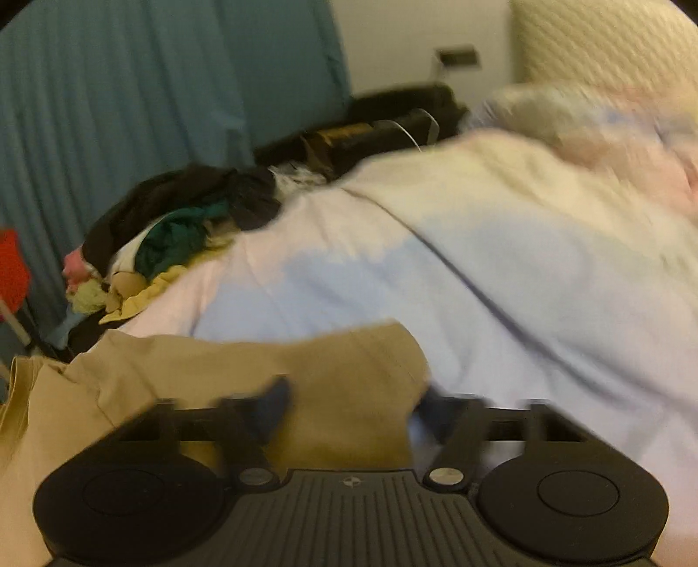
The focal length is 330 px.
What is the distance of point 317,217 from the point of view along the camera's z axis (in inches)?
9.71

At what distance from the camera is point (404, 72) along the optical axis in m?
1.193

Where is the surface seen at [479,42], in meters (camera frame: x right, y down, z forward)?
(0.531, -1.008, 0.861)

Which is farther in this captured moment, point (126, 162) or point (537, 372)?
point (126, 162)

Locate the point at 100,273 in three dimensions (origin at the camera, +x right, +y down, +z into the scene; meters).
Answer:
(-0.636, -0.076, 0.672)

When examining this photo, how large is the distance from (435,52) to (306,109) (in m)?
0.669

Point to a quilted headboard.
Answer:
(602, 48)

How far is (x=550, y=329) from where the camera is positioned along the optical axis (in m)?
0.132

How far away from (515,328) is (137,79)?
1372mm

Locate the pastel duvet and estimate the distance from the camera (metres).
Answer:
(524, 279), 0.155 metres

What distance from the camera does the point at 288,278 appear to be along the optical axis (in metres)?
0.198

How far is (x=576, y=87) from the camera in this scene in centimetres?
37.7

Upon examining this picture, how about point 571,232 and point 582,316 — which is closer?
point 582,316

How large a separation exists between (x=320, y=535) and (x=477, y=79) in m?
1.429

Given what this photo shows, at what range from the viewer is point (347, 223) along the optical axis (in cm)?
22.9

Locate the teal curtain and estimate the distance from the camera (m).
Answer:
(131, 109), 0.848 m

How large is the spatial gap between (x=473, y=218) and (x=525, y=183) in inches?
3.57

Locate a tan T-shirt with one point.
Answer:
(227, 375)

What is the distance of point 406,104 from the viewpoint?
1143 mm

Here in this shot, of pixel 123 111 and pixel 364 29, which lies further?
pixel 364 29

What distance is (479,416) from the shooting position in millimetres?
81

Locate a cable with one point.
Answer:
(409,135)
